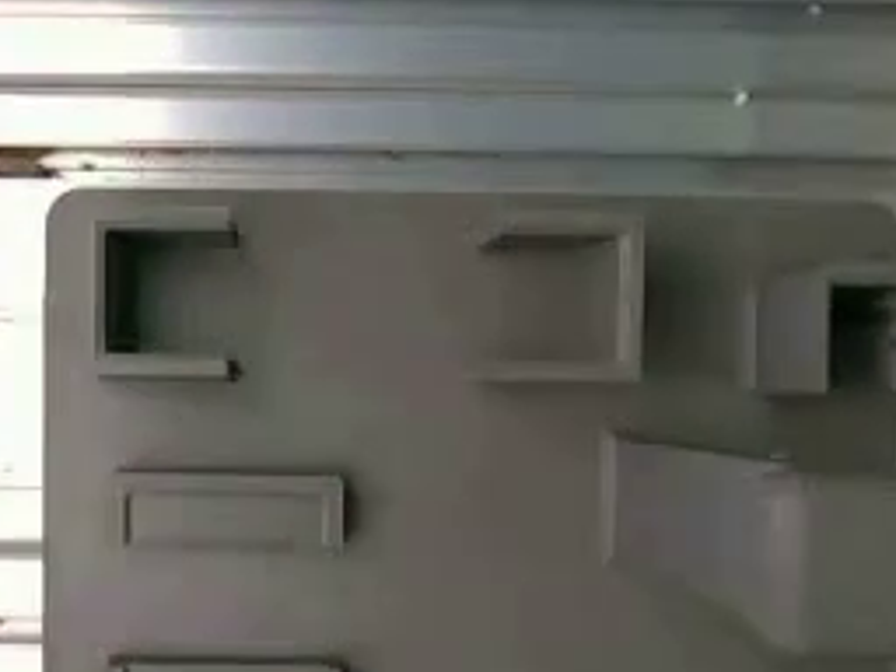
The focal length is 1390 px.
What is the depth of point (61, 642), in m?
0.355
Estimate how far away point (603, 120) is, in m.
0.356
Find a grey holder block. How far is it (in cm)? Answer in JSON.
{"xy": [834, 565], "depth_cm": 21.4}
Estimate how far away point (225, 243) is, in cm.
33.9
